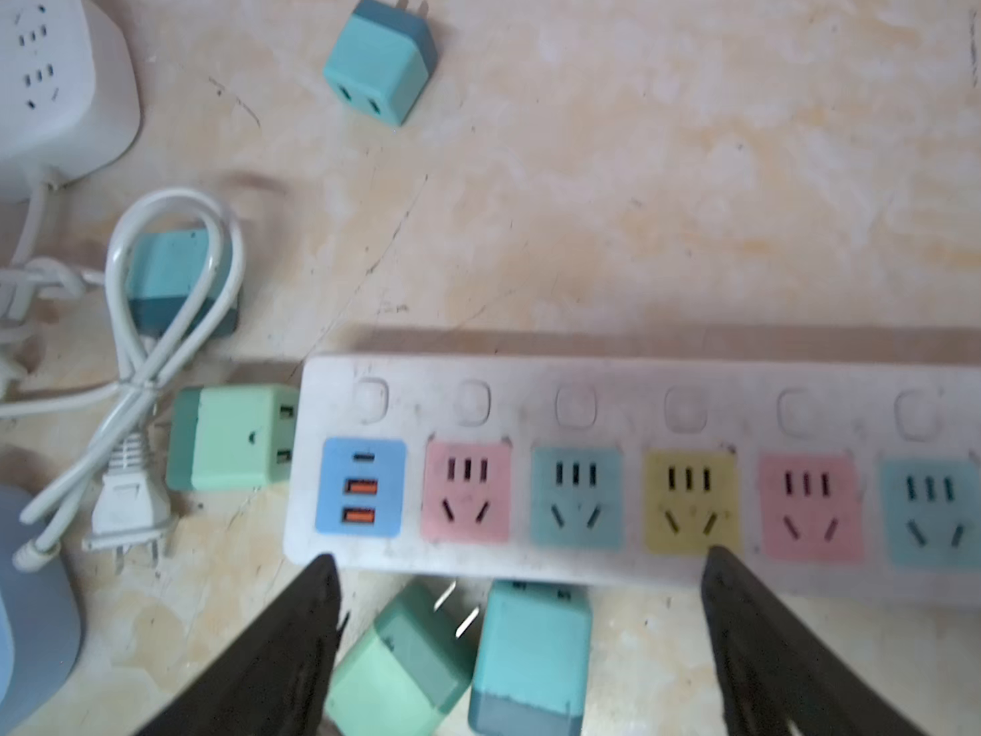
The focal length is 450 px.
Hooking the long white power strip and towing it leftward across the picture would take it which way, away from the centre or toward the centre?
toward the centre
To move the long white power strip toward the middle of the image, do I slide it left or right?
left
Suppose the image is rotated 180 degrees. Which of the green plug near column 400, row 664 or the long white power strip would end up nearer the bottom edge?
the long white power strip
